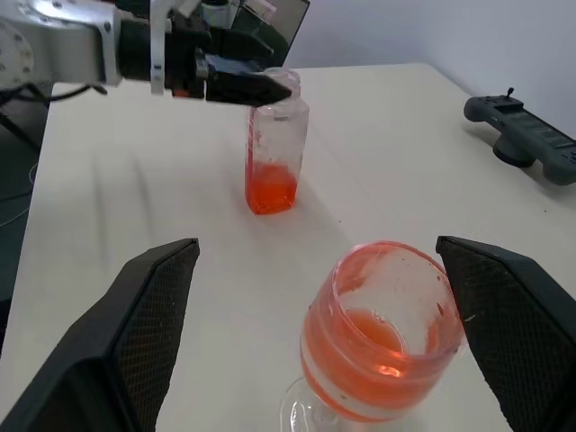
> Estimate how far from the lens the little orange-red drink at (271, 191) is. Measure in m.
It's roughly 0.387 meters from the lens.
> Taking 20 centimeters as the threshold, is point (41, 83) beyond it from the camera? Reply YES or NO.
YES
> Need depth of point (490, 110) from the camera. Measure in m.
Maybe 0.568 meters.
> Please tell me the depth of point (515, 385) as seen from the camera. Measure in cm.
Depth: 6.9 centimeters.
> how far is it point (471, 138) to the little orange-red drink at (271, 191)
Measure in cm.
That's roughly 41.4 centimeters.
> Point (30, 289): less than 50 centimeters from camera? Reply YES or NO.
YES
